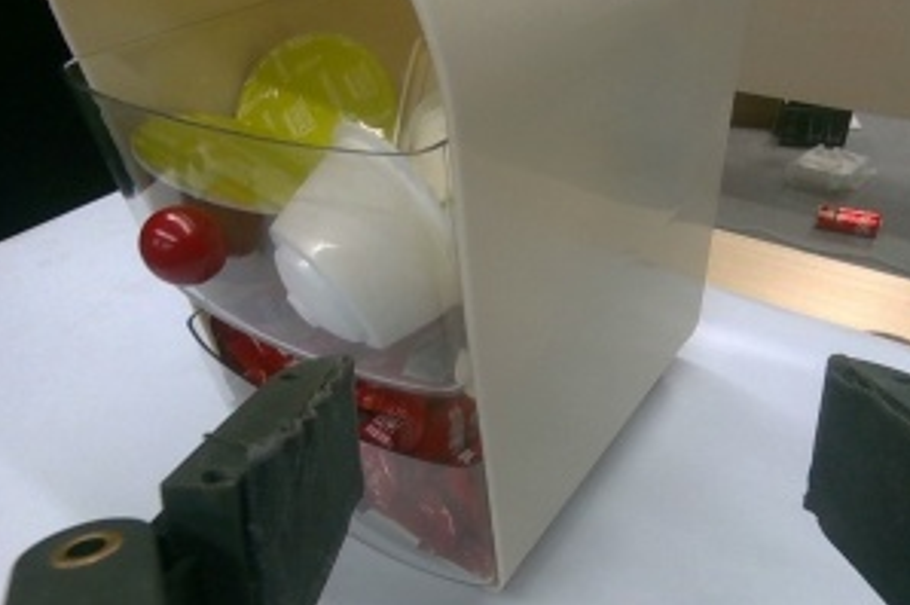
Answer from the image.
Input: Before I do anything, I need to know how wide the white capsule located at (371, 264) is.
Output: 3.8 cm.
Input: Could you work out the distance between the yellow-green capsule located at (313, 74) and the cream drawer cabinet located at (572, 212)?
Output: 10.7 cm.
Input: Depth-wise, which is further back, the cream drawer cabinet located at (572, 212) or the yellow-green capsule located at (313, 74)?
Output: The yellow-green capsule.
